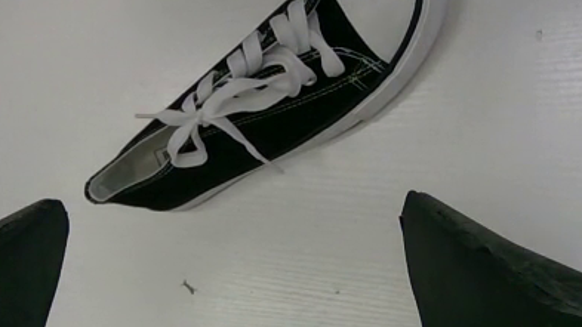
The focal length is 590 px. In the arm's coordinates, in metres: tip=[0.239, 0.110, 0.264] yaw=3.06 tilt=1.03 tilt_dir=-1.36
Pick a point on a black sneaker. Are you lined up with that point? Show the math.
Black sneaker: pixel (344, 46)
Spot straight below the gripper: (418, 191)
Offset right in the picture ≈ -0.029 m
Offset up in the picture ≈ 0.085 m
Picture right, in the arm's axes = (cos(yaw), sin(yaw)) = (cos(3.06), sin(3.06)) = (-0.997, 0.082)
Picture up, in the arm's axes = (-sin(yaw), cos(yaw)) = (-0.082, -0.997)
Move = offset right * picture right + offset up * picture up = -0.029 * (-0.997, 0.082) + 0.085 * (-0.082, -0.997) = (0.022, -0.087) m
New position = tip + move = (0.239, 0.110) + (0.022, -0.087) = (0.261, 0.023) m
Length of the move = sqrt(0.022^2 + (-0.087)^2) = 0.090 m
Lined up (within 0.02 m)? 0.090 >= 0.02, so no
